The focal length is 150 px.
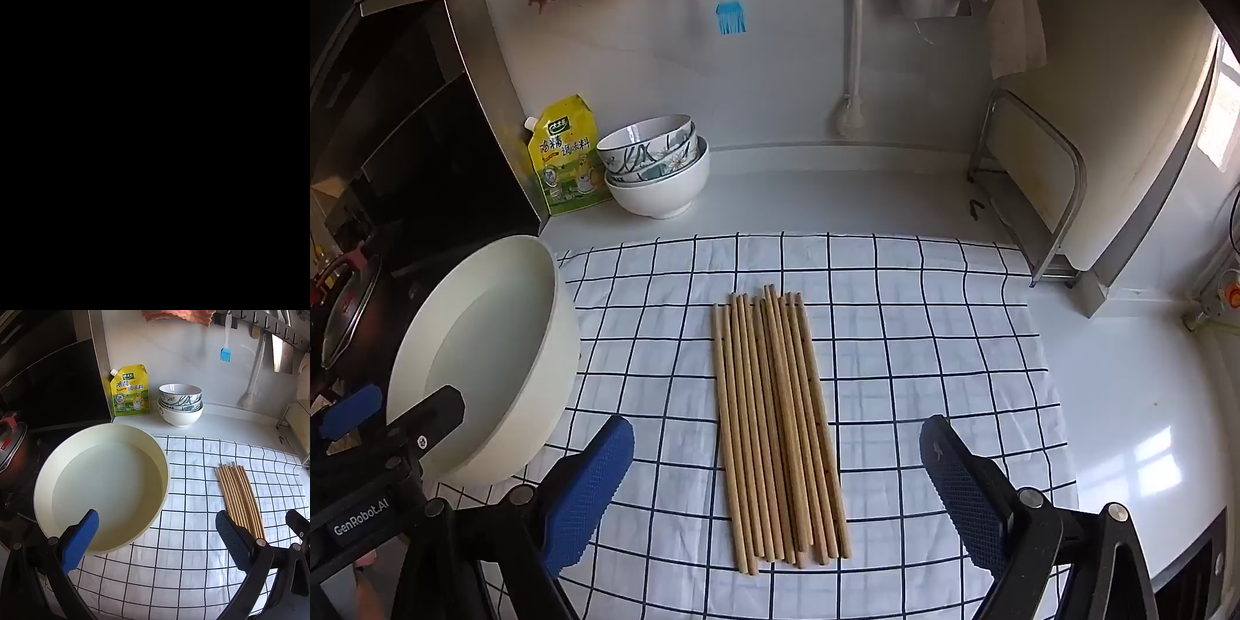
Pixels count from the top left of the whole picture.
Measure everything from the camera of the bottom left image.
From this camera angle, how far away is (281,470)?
1.066ft

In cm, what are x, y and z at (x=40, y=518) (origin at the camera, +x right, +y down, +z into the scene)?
(-21.9, 10.0, 20.0)

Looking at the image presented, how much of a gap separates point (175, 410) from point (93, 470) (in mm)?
257

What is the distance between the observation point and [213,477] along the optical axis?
0.328 metres

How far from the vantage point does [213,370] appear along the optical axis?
14.36 inches

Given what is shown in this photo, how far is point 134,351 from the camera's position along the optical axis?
0.345m

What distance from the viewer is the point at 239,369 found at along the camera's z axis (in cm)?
34.0

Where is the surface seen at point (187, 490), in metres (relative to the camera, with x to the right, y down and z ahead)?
(0.071, 0.056, 0.311)

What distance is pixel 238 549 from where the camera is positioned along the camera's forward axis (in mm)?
67

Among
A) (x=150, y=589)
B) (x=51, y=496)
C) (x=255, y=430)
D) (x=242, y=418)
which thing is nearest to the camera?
(x=150, y=589)

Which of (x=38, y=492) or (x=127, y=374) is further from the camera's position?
(x=127, y=374)

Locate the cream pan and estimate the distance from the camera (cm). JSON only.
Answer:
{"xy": [100, 486], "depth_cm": 29.7}

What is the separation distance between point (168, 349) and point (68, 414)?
1.324 ft

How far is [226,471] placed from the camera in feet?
1.086

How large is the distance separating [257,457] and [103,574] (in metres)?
0.474

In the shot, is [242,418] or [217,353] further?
[242,418]

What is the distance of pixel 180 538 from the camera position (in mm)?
250

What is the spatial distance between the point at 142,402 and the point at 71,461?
294 mm
